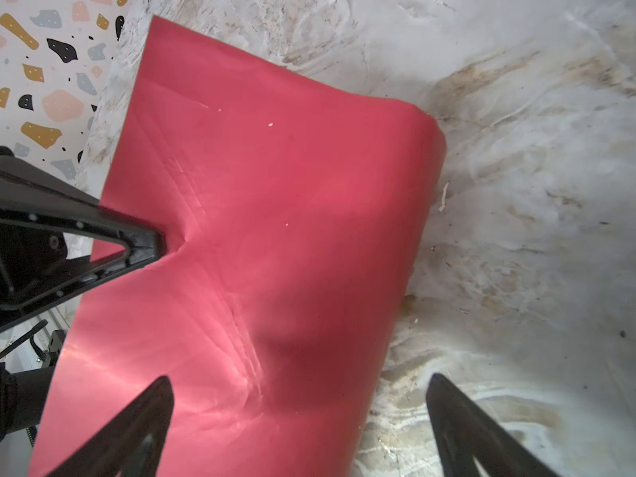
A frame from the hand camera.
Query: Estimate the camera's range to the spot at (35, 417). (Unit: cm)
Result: about 30.6 cm
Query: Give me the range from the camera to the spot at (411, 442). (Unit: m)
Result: about 0.167 m
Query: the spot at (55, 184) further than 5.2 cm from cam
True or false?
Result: true
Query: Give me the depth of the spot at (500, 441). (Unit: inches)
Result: about 2.7 in
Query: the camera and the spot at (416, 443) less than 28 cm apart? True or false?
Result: true
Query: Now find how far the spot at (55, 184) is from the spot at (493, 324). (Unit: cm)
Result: about 23.5 cm
